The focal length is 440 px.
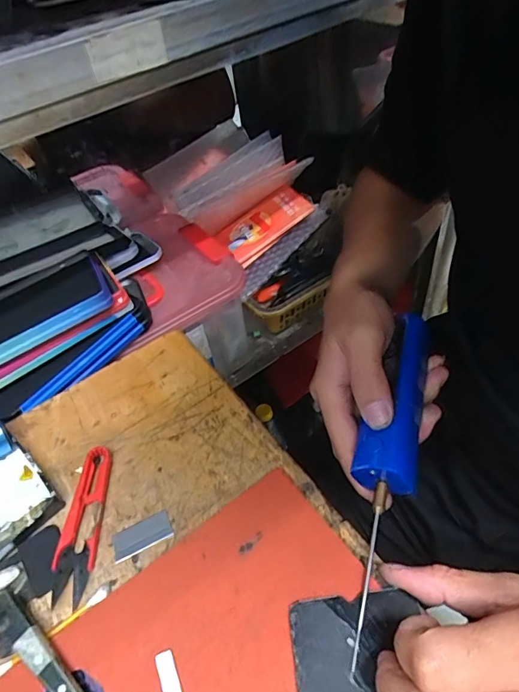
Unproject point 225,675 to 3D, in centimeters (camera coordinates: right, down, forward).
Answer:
(-1.8, 17.2, 23.1)

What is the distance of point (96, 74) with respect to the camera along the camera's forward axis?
260mm

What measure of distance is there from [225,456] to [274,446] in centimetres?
3.6

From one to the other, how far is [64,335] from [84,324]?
0.019 metres

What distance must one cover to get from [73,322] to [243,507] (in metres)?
0.221

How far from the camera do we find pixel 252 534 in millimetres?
276

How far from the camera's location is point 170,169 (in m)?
0.647

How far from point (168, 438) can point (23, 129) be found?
0.730ft

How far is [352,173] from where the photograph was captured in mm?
690

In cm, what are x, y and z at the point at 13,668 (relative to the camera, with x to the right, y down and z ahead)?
(-13.7, 18.0, 24.6)

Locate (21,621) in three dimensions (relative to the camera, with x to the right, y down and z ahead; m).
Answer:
(-0.136, 0.157, 0.251)

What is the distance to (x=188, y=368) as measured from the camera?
378 mm

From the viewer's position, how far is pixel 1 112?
0.800ft

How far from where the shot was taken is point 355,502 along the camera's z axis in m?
0.456

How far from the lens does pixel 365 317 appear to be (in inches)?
11.62

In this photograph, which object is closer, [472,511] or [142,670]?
[142,670]

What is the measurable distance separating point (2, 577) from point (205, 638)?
0.437ft

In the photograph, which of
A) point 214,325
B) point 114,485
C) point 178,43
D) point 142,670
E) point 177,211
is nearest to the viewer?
point 142,670

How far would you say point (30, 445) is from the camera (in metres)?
0.345

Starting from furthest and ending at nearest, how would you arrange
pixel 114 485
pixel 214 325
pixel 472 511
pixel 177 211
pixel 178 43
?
pixel 177 211, pixel 214 325, pixel 472 511, pixel 114 485, pixel 178 43

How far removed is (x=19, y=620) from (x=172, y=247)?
0.415 meters

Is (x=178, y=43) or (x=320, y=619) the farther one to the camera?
(x=178, y=43)

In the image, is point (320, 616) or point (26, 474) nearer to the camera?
point (320, 616)
